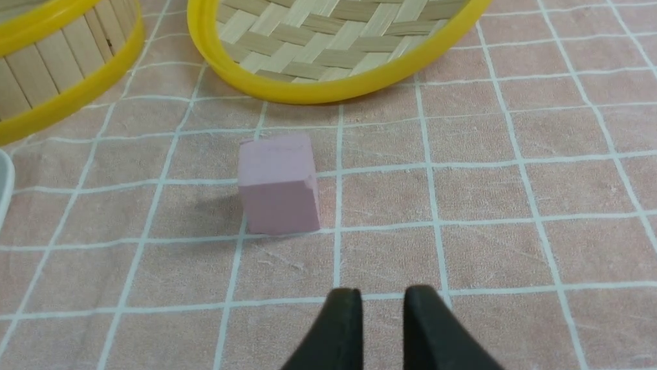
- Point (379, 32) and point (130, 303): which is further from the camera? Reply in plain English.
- Between point (130, 303) and point (379, 32), the one that lies farther from the camera is point (379, 32).
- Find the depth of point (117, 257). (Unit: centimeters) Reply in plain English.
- The range from the camera to point (117, 257) is 29.2 centimetres.
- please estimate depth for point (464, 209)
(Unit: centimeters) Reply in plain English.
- Measured from the camera, point (464, 209) is 28.6 centimetres away.
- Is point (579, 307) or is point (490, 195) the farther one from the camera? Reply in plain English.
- Depth comparison of point (579, 307) and point (490, 195): the farther is point (490, 195).
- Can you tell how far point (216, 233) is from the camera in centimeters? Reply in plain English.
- From the lens, point (216, 233) is about 29.6 centimetres away.
